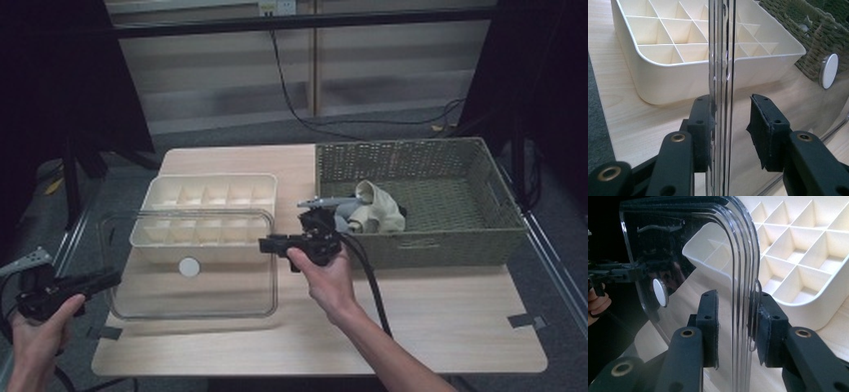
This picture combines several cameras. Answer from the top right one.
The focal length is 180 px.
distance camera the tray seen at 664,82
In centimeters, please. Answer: 19.0 centimeters.
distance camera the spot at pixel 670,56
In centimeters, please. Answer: 24.6 centimeters.
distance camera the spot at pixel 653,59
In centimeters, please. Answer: 23.7 centimeters.
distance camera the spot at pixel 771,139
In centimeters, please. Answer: 7.4 centimeters.
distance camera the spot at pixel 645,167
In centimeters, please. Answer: 6.3 centimeters.
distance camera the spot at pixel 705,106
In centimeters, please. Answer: 9.0 centimeters.
